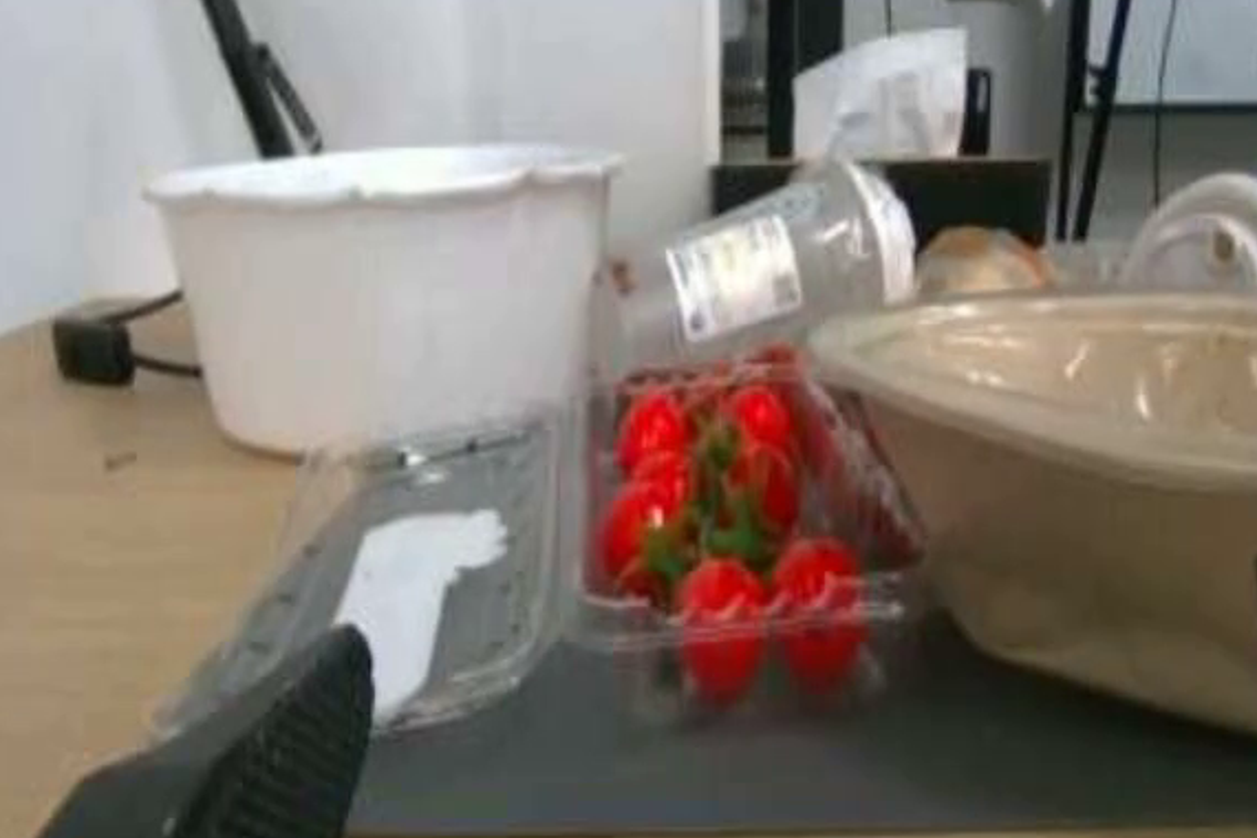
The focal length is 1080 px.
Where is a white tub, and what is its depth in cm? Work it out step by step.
Position in the image: (384, 294)
Endpoints: (193, 315), (592, 277)
Size in the image = √((592 − 193)² + (315 − 277)²) = 401 px
Actual size ≈ 17.2 cm
Depth = focal length × actual size ÷ size in the image = 1080 × 17.2 ÷ 401 = 46.3 cm
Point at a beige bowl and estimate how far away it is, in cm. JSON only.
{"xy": [1105, 455], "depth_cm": 21.7}
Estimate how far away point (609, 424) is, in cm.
45.5
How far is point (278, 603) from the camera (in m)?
0.332
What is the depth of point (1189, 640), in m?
0.249
